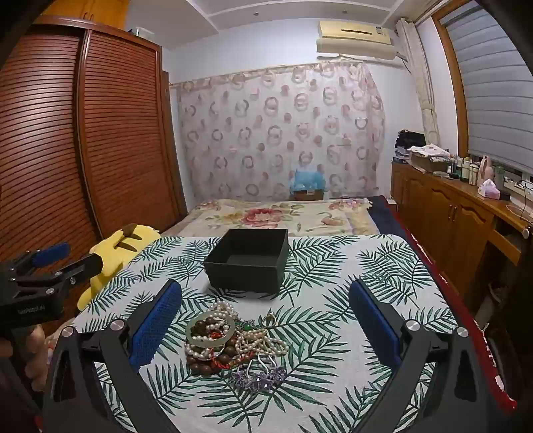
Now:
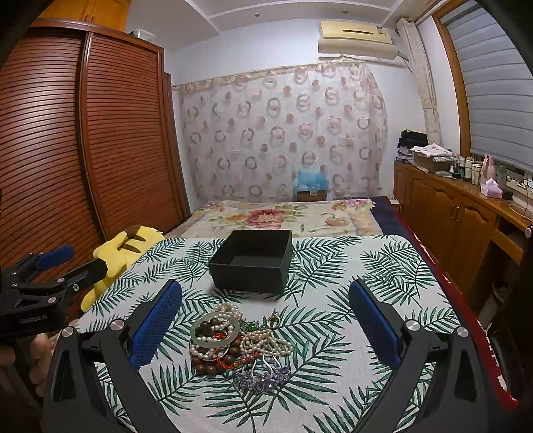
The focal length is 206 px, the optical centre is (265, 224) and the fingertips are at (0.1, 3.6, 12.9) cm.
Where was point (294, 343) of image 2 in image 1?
[290, 343]
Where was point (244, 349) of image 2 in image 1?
[240, 349]
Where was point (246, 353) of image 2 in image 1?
[242, 352]
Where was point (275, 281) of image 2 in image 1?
[271, 280]
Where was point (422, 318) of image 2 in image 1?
[419, 318]
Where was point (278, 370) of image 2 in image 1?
[273, 370]
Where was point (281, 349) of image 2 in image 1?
[277, 349]
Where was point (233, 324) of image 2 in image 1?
[228, 324]
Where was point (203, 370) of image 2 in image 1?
[198, 369]
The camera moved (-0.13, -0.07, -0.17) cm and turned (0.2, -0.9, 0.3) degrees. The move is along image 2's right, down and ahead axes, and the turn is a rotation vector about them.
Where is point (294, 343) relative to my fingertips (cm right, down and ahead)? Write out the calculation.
Match in image 1: (290, 343)
Lens distortion: too large to triangulate
Depth by eye ≈ 23.6 cm
Right of the camera ≈ 3.8 cm
Down from the camera ≈ 15.6 cm
From the fingertips = (right, down, depth) - fingertips = (3.8, 15.6, 23.6) - (0.1, 3.6, 12.9) = (3.7, 12.0, 10.7) cm
If I closed now, would that point be between the fingertips? no
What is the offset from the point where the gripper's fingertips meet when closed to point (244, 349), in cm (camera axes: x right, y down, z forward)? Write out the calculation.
Match in image 1: (240, 349)
Lens distortion: too large to triangulate
Depth by eye ≈ 22.3 cm
Right of the camera ≈ -2.6 cm
Down from the camera ≈ 15.6 cm
From the fingertips = (right, down, depth) - fingertips = (-2.6, 15.6, 22.3) - (0.1, 3.6, 12.9) = (-2.7, 12.0, 9.4) cm
If I closed now, would that point be between the fingertips? no
